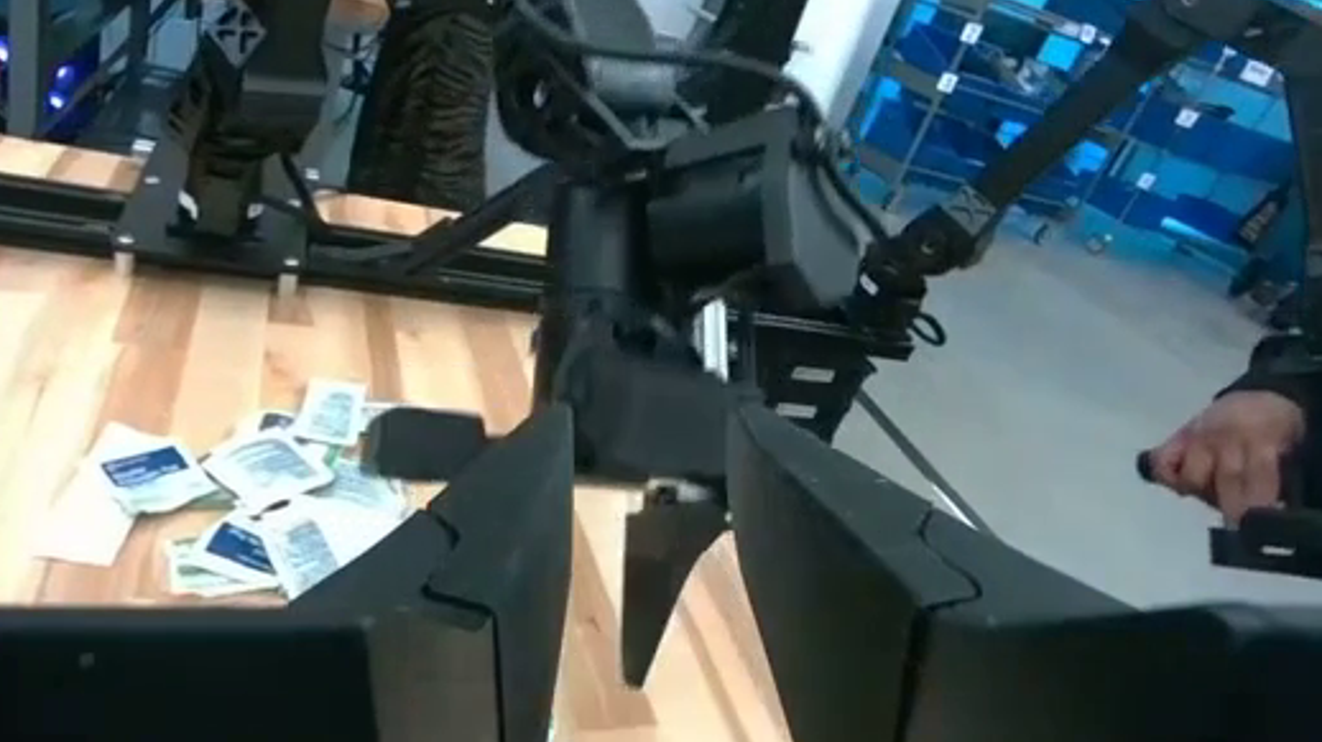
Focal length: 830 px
By my estimate, the thin white packet at pixel (146, 465) is 16 in from the camera.
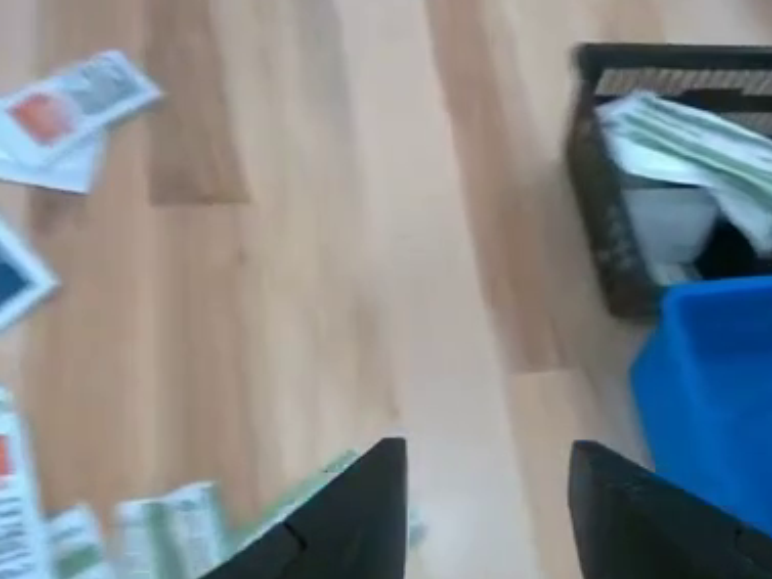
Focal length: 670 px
By my estimate, the thin white packet at pixel (101, 91) is 11 in from the camera.
